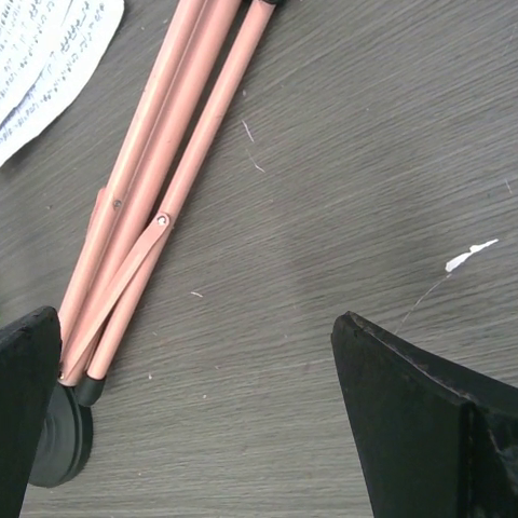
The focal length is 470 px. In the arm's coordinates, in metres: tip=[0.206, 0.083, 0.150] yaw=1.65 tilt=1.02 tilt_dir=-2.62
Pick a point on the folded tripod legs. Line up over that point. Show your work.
Folded tripod legs: pixel (147, 206)
Spot straight below the gripper: (341, 296)
Error right in the image: about -0.118 m
Error up in the image: about 0.058 m
Image right, in the arm's axes = (cos(yaw), sin(yaw)) = (cos(1.65), sin(1.65)) = (-0.079, 0.997)
Image up, in the arm's axes = (-sin(yaw), cos(yaw)) = (-0.997, -0.079)
Move = error right * image right + error up * image up = -0.118 * (-0.079, 0.997) + 0.058 * (-0.997, -0.079) = (-0.049, -0.122) m
Target = tip + move = (0.206, 0.083) + (-0.049, -0.122) = (0.157, -0.039) m
Distance to move = sqrt((-0.049)^2 + (-0.122)^2) = 0.131 m
Lined up to begin with (within 0.02 m)? 0.131 >= 0.02, so no
